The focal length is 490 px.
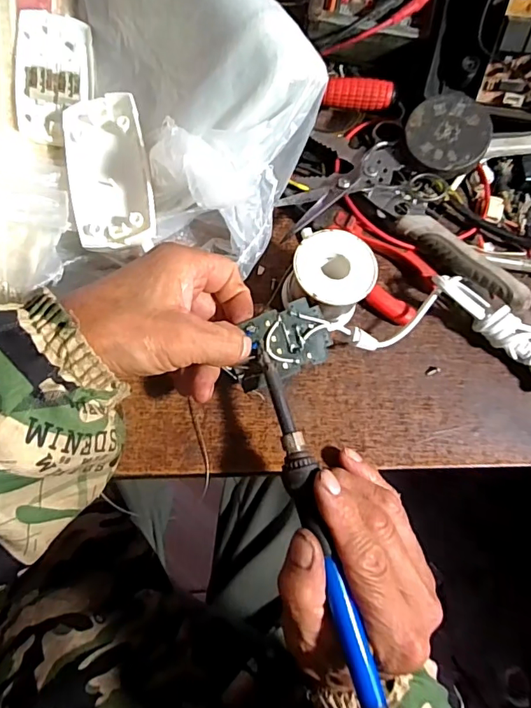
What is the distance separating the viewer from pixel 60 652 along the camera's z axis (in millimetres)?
477

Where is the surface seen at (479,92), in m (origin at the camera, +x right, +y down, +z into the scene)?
(0.163, -0.205, 0.383)

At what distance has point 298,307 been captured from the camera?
0.997 ft

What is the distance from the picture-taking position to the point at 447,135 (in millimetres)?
351

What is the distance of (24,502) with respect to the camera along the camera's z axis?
9.65 inches

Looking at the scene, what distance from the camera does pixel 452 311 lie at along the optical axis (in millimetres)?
357

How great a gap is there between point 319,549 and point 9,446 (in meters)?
0.160

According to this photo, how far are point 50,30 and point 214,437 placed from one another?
32.8cm

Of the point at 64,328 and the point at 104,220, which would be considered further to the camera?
the point at 104,220

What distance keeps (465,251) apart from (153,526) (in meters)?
0.507

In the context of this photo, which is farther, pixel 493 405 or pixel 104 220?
pixel 493 405

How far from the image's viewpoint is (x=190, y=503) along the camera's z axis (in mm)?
956

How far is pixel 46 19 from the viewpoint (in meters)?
0.340

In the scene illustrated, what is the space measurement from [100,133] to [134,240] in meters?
0.091

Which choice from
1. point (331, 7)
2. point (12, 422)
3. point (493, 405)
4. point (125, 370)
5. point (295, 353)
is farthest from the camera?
point (331, 7)

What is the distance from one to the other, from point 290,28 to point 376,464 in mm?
266

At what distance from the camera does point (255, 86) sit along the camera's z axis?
0.277m

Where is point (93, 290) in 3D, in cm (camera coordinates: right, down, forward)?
(-9.3, -3.5, 24.8)

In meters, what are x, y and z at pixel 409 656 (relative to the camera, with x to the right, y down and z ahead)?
(0.066, 0.144, 0.252)

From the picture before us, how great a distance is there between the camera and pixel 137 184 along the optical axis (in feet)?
1.022

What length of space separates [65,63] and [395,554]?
0.399 metres

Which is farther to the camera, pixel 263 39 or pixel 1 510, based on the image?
pixel 263 39

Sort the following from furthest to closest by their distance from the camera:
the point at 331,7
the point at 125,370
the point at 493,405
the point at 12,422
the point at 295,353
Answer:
the point at 331,7 → the point at 493,405 → the point at 295,353 → the point at 125,370 → the point at 12,422
